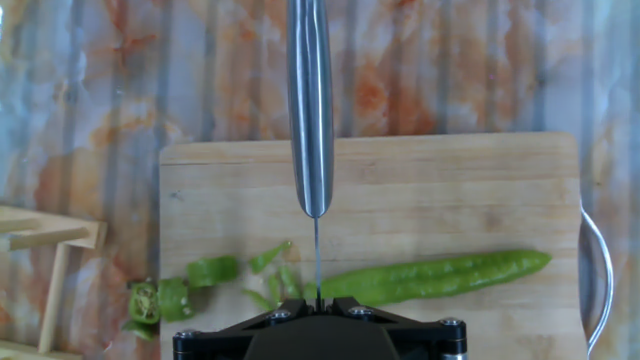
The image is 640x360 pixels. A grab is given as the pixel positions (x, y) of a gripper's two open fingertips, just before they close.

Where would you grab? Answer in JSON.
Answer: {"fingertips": [[171, 333], [215, 239]]}

